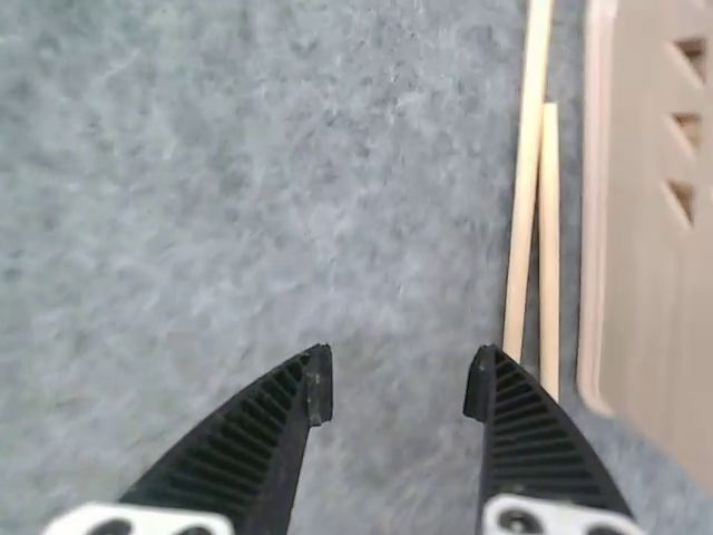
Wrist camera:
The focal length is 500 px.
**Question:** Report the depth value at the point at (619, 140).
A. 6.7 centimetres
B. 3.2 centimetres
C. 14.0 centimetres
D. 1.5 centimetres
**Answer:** C. 14.0 centimetres

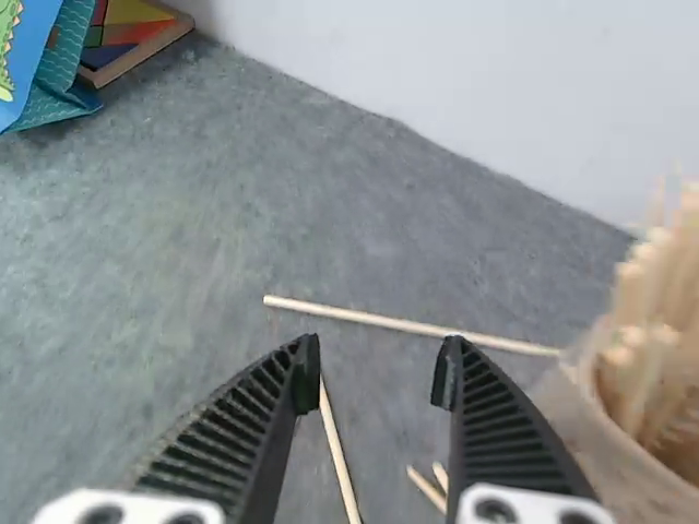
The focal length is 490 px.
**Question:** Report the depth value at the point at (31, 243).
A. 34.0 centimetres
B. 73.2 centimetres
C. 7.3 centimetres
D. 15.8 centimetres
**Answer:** A. 34.0 centimetres

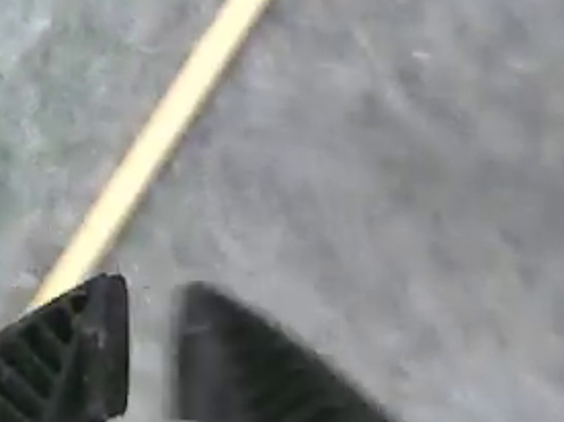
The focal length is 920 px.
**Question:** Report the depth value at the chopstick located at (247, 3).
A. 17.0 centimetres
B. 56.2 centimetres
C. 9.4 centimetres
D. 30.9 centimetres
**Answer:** A. 17.0 centimetres

